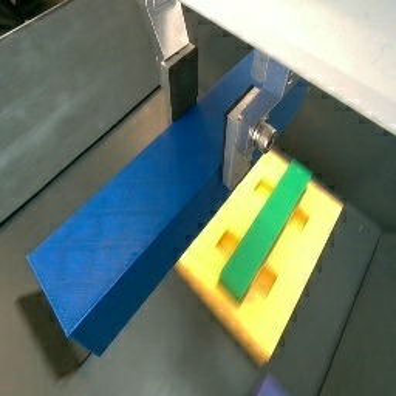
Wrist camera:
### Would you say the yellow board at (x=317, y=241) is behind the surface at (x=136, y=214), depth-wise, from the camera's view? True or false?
true

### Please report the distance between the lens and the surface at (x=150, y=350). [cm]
36.5cm

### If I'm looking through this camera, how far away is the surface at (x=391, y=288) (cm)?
36.1cm

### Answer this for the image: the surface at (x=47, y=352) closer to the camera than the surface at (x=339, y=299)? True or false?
true

